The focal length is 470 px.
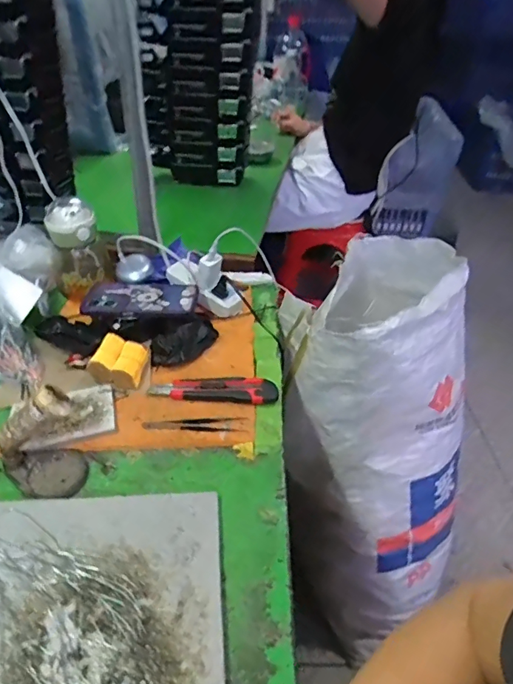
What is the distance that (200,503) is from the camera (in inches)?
19.23

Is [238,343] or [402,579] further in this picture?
[402,579]

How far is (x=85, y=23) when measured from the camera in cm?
135.1

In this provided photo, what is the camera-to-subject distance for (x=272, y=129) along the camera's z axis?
1.912 m

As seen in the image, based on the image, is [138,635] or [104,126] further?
[104,126]

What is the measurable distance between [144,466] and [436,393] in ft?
1.454

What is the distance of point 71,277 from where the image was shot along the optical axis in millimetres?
759

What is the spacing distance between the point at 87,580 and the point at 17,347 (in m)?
0.349

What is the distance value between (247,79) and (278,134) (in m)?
0.755

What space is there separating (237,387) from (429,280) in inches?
19.89

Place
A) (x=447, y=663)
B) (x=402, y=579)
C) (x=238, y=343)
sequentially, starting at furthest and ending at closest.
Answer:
(x=402, y=579) → (x=238, y=343) → (x=447, y=663)

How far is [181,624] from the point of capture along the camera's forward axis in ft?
1.297

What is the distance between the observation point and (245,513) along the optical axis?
1.601 ft

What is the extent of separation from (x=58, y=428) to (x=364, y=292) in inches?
26.20

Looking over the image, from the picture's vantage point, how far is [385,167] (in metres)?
1.643

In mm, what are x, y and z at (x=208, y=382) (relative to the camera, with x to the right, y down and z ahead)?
(-64, 54, 618)

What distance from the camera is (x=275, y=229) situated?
1.787 m

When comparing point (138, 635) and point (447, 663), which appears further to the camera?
point (138, 635)

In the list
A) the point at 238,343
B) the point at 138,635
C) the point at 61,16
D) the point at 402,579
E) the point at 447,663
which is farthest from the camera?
the point at 61,16

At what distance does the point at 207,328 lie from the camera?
2.275ft

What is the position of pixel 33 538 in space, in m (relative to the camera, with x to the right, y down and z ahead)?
(-0.220, 0.194, 0.452)

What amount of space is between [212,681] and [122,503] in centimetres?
18.7

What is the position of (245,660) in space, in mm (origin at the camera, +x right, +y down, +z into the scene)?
(-9, 265, 385)
